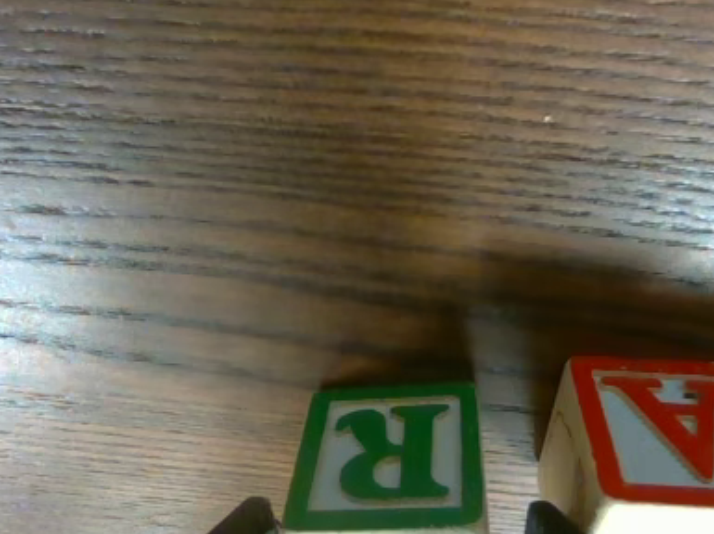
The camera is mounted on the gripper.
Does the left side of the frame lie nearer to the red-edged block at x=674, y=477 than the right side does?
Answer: no
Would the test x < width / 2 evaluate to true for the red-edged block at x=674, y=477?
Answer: no
